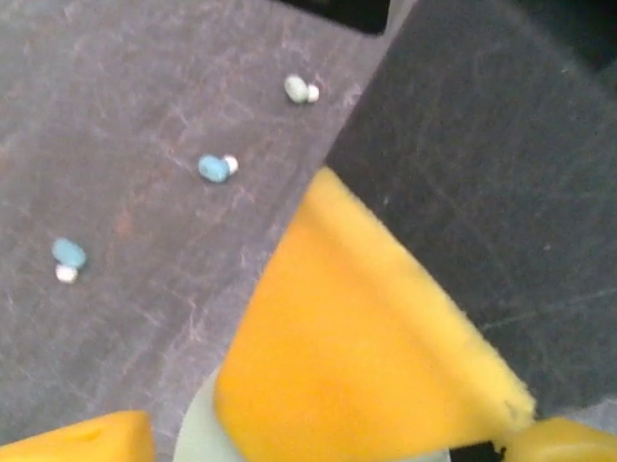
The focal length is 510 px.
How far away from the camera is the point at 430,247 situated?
5.7cm

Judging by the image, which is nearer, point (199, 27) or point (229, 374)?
point (229, 374)

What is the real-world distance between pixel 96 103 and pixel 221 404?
361 millimetres

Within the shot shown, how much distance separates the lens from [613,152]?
0.189 ft

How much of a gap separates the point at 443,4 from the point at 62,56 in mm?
407

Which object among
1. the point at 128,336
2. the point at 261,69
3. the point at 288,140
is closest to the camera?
the point at 128,336

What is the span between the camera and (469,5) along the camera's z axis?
0.205 feet

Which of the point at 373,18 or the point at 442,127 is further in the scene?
the point at 373,18

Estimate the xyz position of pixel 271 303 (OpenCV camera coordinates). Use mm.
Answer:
(-5, 9, 64)

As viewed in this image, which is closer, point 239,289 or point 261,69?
point 239,289

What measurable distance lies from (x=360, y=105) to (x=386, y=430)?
39 millimetres

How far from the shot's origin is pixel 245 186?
0.363m

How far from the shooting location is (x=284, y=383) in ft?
0.212

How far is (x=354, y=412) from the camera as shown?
60 millimetres

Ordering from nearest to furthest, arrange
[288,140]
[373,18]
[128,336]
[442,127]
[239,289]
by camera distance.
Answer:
[442,127] < [373,18] < [128,336] < [239,289] < [288,140]

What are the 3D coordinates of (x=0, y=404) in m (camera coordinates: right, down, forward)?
(-0.174, 0.098, 0.278)

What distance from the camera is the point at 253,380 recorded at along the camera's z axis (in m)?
0.067

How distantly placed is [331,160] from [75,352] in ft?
0.940

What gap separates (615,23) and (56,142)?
36.3 centimetres

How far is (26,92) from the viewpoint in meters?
0.374

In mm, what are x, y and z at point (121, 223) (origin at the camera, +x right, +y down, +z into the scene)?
(-126, -5, 337)

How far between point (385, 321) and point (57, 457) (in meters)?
0.051

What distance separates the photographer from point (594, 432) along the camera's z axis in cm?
7.3
